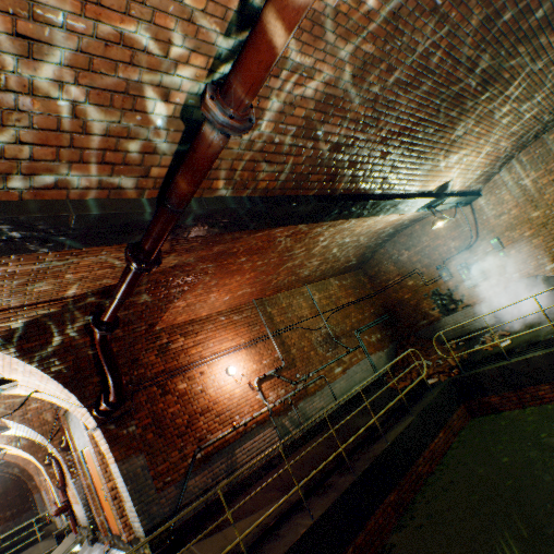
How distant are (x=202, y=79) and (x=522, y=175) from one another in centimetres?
1005

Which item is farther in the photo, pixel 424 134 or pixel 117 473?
pixel 117 473

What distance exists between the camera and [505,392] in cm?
853

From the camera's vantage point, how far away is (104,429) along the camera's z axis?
20.6ft

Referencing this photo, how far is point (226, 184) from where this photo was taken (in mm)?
3885

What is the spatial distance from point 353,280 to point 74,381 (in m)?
9.65

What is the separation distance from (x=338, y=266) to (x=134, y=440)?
796cm

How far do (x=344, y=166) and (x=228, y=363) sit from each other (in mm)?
5593

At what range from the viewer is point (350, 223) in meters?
7.78

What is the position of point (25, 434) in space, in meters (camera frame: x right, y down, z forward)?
(-7.36, 4.68, 10.42)

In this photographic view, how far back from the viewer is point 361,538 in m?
5.83

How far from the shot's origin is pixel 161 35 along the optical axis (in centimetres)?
242

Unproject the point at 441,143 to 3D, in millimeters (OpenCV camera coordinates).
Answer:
(2906, -2327, 6136)

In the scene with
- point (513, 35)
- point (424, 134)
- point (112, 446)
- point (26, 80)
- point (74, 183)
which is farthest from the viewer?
point (112, 446)

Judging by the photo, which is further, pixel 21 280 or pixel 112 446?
pixel 112 446

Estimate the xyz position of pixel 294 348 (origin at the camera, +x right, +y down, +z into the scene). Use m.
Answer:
(0.55, 2.09, 9.96)

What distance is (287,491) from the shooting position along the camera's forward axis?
6885 mm

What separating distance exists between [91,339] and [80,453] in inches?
188

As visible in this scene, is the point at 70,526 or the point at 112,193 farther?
the point at 70,526

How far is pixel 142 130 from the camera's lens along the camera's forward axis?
2869mm

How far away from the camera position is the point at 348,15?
2.98 metres

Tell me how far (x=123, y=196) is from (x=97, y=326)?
9.03 ft

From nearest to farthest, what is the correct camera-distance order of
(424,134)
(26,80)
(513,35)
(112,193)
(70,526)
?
(26,80), (112,193), (513,35), (424,134), (70,526)
